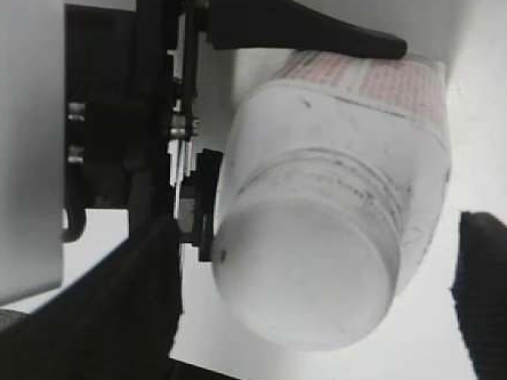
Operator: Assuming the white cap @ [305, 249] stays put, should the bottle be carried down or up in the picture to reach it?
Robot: Down.
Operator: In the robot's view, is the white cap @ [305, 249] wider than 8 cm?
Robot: No.
